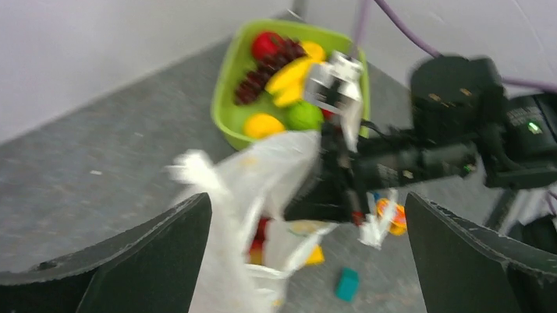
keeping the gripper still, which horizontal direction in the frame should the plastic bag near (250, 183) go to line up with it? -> right
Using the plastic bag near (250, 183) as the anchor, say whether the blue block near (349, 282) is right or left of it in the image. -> right
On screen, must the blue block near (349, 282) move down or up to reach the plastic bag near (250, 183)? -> up
